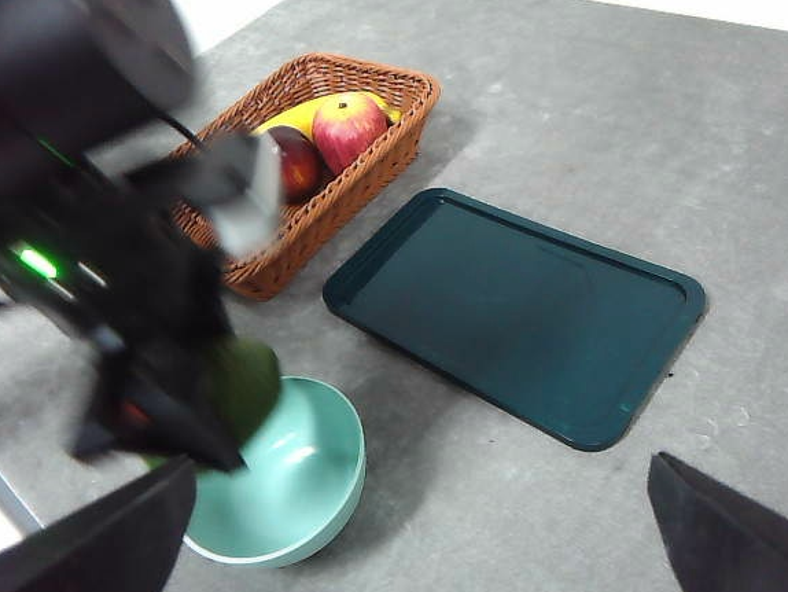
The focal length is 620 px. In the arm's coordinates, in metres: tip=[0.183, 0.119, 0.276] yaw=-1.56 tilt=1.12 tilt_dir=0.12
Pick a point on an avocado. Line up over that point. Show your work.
Avocado: pixel (239, 385)
Where the gripper would land: below the image
Offset right in the image ≈ -0.118 m
Offset up in the image ≈ 0.122 m
Image right, in the arm's axes = (cos(yaw), sin(yaw)) = (cos(-1.56), sin(-1.56)) = (0.011, -1.000)
Image up, in the arm's axes = (-sin(yaw), cos(yaw)) = (1.000, 0.011)
Move = offset right * image right + offset up * image up = -0.118 * (0.011, -1.000) + 0.122 * (1.000, 0.011) = (0.121, 0.119) m
New position = tip + move = (0.183, 0.119) + (0.121, 0.119) = (0.304, 0.238) m
Distance to move = sqrt(0.121^2 + 0.119^2) = 0.170 m
Lined up before moving (within 0.02 m)? 0.170 >= 0.02, so no
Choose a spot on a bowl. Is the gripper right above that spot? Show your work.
Bowl: pixel (284, 478)
Where the gripper would land: below the image
Offset right in the image ≈ -0.145 m
Offset up in the image ≈ 0.142 m
Image right, in the arm's axes = (cos(yaw), sin(yaw)) = (cos(-1.56), sin(-1.56)) = (0.011, -1.000)
Image up, in the arm's axes = (-sin(yaw), cos(yaw)) = (1.000, 0.011)
Move = offset right * image right + offset up * image up = -0.145 * (0.011, -1.000) + 0.142 * (1.000, 0.011) = (0.140, 0.147) m
New position = tip + move = (0.183, 0.119) + (0.140, 0.147) = (0.323, 0.266) m
Distance to move = sqrt(0.140^2 + 0.147^2) = 0.203 m
Lined up (within 0.02 m)? 0.203 >= 0.02, so no
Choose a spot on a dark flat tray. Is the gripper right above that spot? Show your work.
Dark flat tray: pixel (512, 311)
Where the gripper would land: below the image
Offset right in the image ≈ 0.018 m
Offset up in the image ≈ 0.265 m
Image right, in the arm's axes = (cos(yaw), sin(yaw)) = (cos(-1.56), sin(-1.56)) = (0.011, -1.000)
Image up, in the arm's axes = (-sin(yaw), cos(yaw)) = (1.000, 0.011)
Move = offset right * image right + offset up * image up = 0.018 * (0.011, -1.000) + 0.265 * (1.000, 0.011) = (0.265, -0.015) m
New position = tip + move = (0.183, 0.119) + (0.265, -0.015) = (0.448, 0.104) m
Distance to move = sqrt(0.265^2 + (-0.015)^2) = 0.265 m
Lined up (within 0.02 m)? 0.265 >= 0.02, so no
